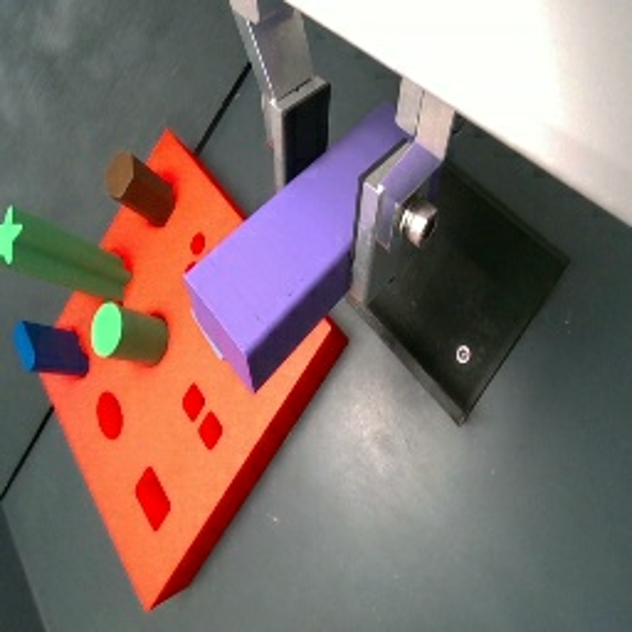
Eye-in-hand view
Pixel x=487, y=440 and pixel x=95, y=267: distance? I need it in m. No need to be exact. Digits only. 0.33
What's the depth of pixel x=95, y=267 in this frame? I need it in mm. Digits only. 333
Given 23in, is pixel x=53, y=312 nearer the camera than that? yes
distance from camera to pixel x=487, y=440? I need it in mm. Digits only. 280
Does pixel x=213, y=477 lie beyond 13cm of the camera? yes
